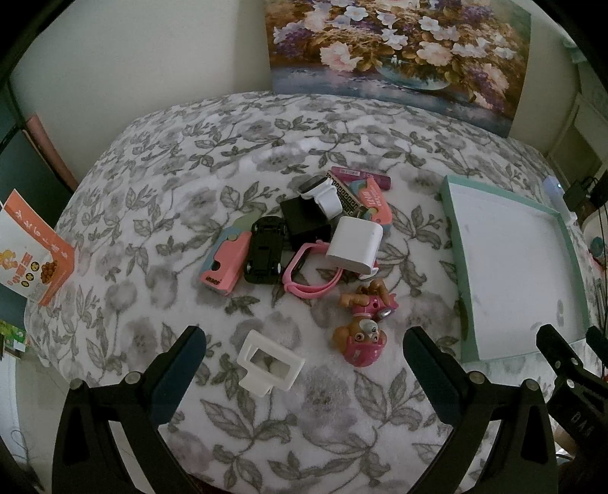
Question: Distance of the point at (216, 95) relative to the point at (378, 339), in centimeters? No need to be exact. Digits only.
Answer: 69

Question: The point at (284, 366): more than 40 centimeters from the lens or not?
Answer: No

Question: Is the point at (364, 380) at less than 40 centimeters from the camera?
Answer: Yes

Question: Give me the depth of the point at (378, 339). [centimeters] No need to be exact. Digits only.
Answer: 18

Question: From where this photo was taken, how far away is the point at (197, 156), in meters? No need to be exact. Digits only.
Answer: 0.35

